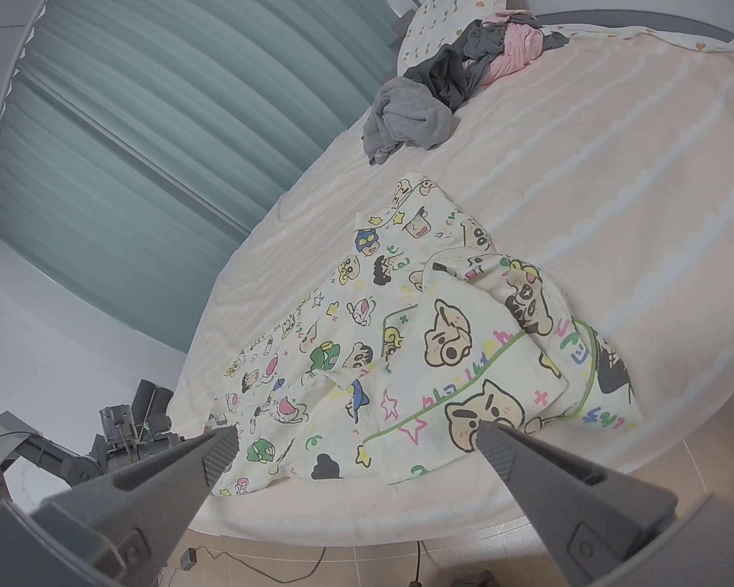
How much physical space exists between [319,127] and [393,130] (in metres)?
1.177

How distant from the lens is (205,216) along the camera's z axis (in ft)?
4.986

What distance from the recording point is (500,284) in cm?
16.1

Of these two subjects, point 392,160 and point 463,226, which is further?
point 392,160

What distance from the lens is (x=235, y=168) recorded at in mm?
1396

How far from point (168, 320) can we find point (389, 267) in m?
2.478

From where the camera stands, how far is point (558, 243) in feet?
0.619

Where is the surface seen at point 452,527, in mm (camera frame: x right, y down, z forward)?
(66, 170, 139)

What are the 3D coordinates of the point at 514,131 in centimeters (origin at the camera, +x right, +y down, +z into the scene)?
(21.2, -22.9, 29.8)

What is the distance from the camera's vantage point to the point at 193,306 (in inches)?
75.71

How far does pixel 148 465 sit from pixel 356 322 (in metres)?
0.281

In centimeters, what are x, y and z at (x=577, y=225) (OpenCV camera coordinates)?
(18.4, -6.1, 18.3)

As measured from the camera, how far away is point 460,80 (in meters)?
0.405

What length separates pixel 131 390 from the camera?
1.651m

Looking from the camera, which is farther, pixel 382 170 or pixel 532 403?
pixel 382 170

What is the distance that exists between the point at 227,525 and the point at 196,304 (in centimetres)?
207.9

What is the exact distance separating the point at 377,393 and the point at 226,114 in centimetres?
172.2

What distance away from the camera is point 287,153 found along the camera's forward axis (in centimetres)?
142.1

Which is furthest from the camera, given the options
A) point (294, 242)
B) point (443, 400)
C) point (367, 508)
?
point (294, 242)

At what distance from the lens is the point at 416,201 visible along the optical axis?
0.355 m

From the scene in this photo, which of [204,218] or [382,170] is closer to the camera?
[382,170]

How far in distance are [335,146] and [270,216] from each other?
497 mm

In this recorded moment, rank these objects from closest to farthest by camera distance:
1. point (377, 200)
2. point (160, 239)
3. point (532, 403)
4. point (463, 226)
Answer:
point (532, 403) < point (463, 226) < point (377, 200) < point (160, 239)
